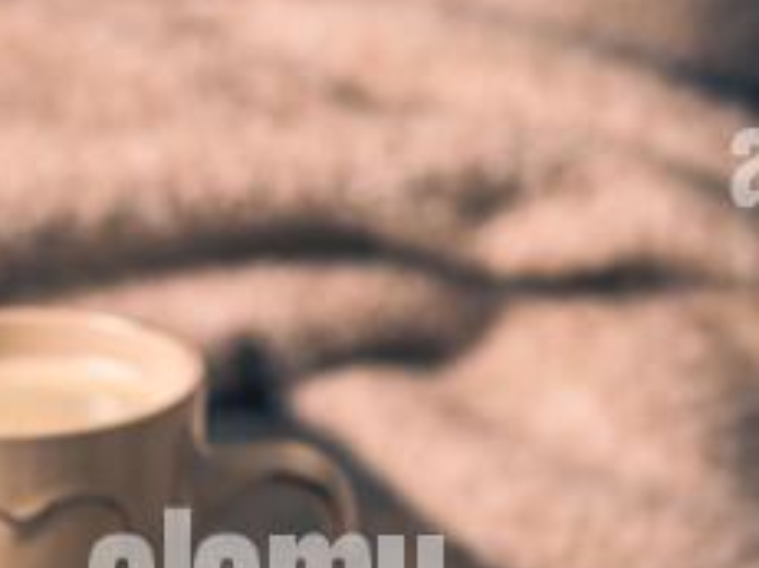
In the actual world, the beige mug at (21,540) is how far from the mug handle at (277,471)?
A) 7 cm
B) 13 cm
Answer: A) 7 cm
